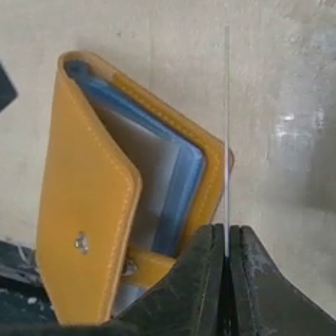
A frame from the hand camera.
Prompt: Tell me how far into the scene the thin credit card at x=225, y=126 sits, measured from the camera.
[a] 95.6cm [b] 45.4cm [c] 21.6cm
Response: c

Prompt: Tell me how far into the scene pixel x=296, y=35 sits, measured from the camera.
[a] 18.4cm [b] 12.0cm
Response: a

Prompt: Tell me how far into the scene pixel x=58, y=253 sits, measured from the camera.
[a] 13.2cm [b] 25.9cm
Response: b

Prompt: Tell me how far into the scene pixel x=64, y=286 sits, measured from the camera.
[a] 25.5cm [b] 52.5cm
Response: a

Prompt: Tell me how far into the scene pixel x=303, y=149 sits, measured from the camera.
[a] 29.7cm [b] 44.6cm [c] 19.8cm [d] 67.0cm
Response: c

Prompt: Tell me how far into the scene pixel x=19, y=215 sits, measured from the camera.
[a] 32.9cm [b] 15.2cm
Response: a

